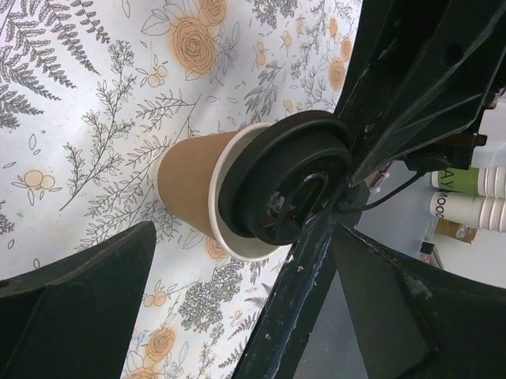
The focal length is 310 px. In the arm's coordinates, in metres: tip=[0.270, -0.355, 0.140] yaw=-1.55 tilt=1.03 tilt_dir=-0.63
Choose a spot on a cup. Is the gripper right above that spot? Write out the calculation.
Cup: pixel (192, 169)
Going straight down, the gripper lands at: (209, 220)
Offset right in the picture ≈ 0.011 m, after correcting for the viewing angle (in raw pixels, the point is left of the landing spot)
Offset up in the picture ≈ 0.026 m
Picture right, in the arm's axes = (cos(yaw), sin(yaw)) = (cos(-1.55), sin(-1.55)) = (0.021, -1.000)
Picture up, in the arm's axes = (-sin(yaw), cos(yaw)) = (1.000, 0.021)
Move = offset right × picture right + offset up × picture up = 0.011 × (0.021, -1.000) + 0.026 × (1.000, 0.021) = (0.026, -0.010) m
Goal = tip + move = (0.270, -0.355) + (0.026, -0.010) = (0.296, -0.365) m
Distance to move = √(0.026² + (-0.010)²) = 0.028 m
Lined up (within 0.02 m)? 0.028 ≥ 0.02, so no
